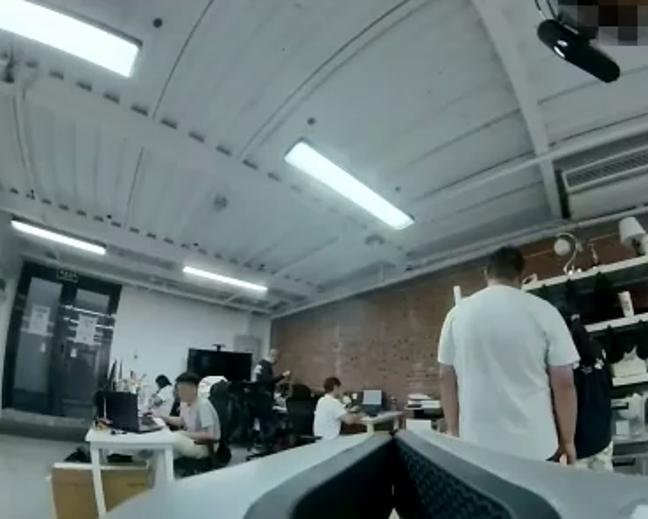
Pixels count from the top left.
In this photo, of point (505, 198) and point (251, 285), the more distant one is point (251, 285).
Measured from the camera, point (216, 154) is 2.2m away.
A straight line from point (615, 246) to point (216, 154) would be 3.7m long.
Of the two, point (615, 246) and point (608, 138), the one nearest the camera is point (608, 138).
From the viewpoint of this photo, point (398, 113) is 1.8m away.
